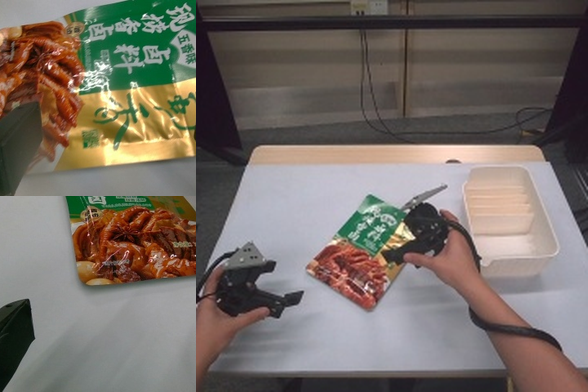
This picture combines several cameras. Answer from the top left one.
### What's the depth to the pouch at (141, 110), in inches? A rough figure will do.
5in

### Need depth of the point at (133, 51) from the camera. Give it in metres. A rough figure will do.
0.16m

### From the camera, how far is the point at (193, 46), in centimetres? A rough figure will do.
15cm

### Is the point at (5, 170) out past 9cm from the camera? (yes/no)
no

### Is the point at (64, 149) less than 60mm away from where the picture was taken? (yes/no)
no

